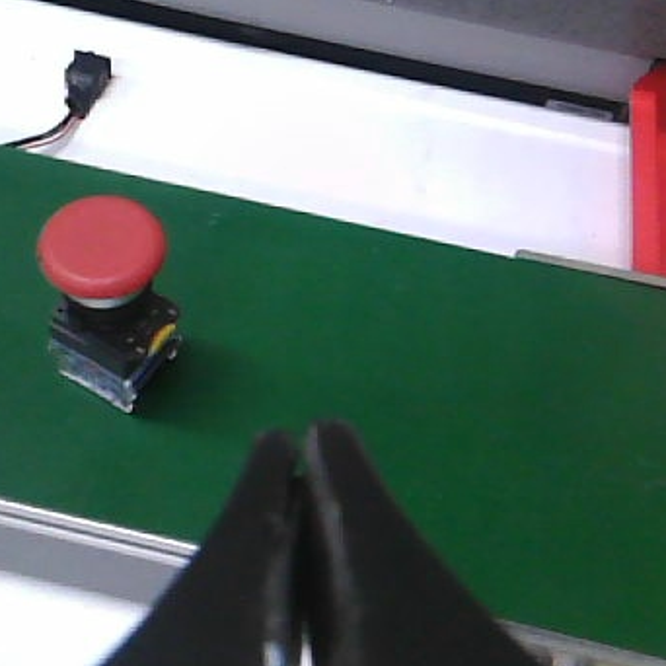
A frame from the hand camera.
Grasp planning: width of the red button @ x=100, y=244? A rough figure will do. Answer in a sentence.
The true width of the red button @ x=100, y=244 is 4 cm.
what depth is the red button @ x=100, y=244 at
A rough figure will do. Answer in a sentence.
The red button @ x=100, y=244 lies at roughly 29 cm from the camera.
